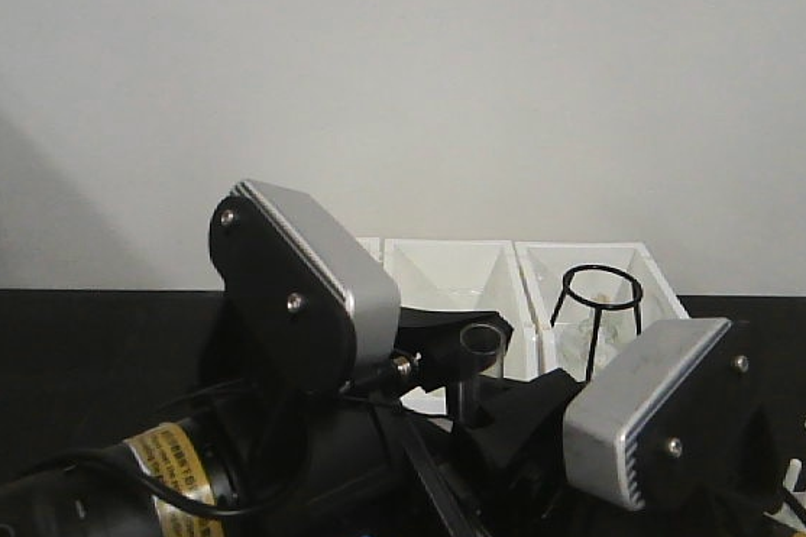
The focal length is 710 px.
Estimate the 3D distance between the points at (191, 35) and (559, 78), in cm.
43.2
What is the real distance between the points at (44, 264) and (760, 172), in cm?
93.9
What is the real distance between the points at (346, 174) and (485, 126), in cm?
18.3
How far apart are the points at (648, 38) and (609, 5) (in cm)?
6.3
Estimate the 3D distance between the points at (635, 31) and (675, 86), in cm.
8.5
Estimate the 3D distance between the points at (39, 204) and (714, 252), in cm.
88.2
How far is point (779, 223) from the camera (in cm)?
91.2
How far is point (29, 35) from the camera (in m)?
0.83
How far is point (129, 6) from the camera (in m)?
0.82
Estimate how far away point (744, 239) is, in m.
0.93
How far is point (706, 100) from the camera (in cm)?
85.2
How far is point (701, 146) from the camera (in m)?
0.88
